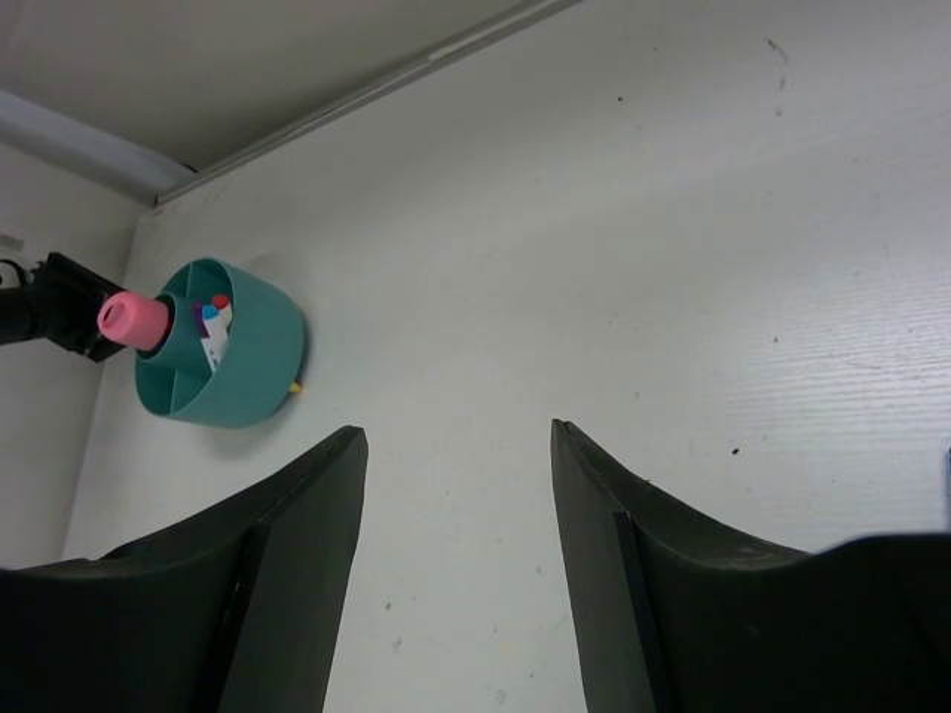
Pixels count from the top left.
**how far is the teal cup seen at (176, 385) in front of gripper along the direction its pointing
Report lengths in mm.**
220

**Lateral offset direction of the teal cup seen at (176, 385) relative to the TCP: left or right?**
left

